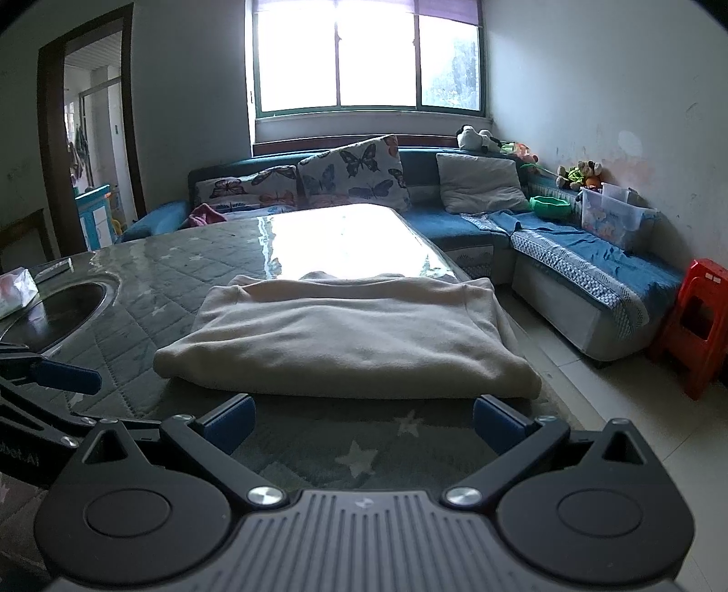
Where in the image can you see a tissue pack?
(16, 292)

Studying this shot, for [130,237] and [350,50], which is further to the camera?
[350,50]

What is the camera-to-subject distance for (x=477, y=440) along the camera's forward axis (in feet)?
0.658

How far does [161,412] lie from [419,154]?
7.080ft

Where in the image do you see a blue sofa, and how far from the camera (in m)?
[455,228], 1.673 m

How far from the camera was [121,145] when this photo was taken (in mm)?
3338

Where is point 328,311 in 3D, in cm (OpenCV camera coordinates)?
(-3.0, -0.2, 29.0)

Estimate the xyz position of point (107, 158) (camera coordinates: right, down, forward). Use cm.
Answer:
(-339.4, -205.4, 317.2)

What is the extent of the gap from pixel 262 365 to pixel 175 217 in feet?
5.562

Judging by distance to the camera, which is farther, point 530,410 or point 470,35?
point 470,35

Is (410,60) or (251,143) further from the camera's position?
(410,60)

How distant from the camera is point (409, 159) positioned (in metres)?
2.000

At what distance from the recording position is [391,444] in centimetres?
20.3

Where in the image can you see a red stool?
(696,324)

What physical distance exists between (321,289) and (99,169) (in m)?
4.892

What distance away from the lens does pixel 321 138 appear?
2266 mm

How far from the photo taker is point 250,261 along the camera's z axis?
46.5 cm

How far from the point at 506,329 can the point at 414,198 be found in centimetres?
196.1

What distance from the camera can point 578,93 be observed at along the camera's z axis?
61.40 inches

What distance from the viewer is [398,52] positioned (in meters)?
2.332

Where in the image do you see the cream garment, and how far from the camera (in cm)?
[346, 337], 25.5 cm
